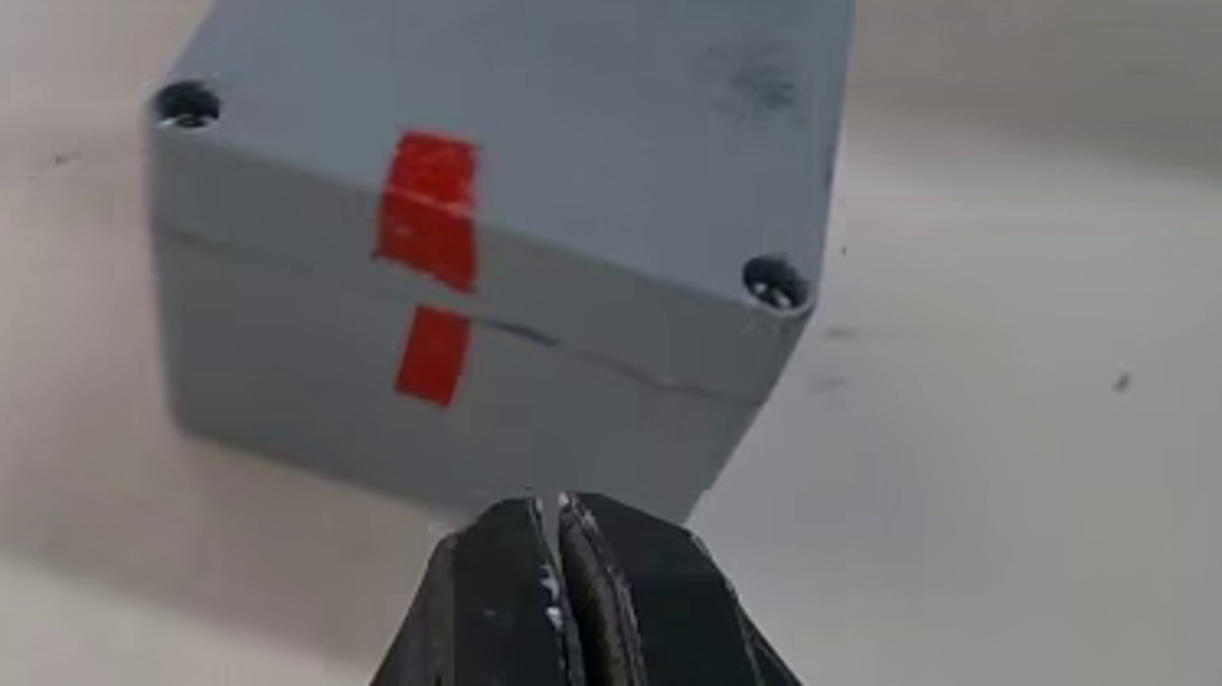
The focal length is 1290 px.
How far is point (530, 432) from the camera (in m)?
0.16
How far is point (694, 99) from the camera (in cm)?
14.9
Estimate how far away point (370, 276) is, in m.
0.14
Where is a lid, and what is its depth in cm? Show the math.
Pixel: (524, 47)
Opposite edges: (216, 3), (828, 191)
Apparent span = sqrt((828 - 216)^2 + (191 - 3)^2) = 640 px
Actual span ≈ 7.2 cm
Depth = focal length * actual span / apparent span = 1290 * 7.2 / 640 = 14.5 cm
